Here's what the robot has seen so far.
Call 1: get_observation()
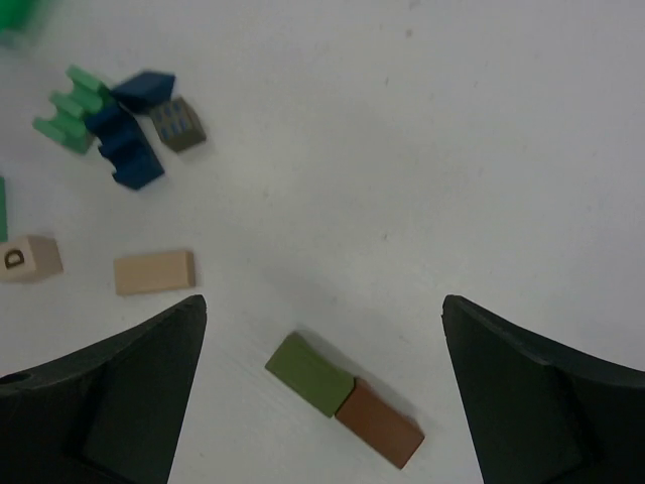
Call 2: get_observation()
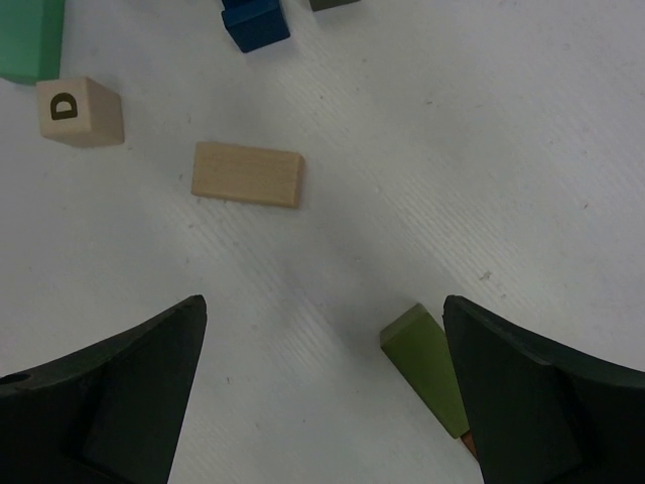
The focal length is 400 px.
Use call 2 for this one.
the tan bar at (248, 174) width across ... 1.2 inches
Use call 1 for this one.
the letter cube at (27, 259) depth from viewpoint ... 11.5 inches
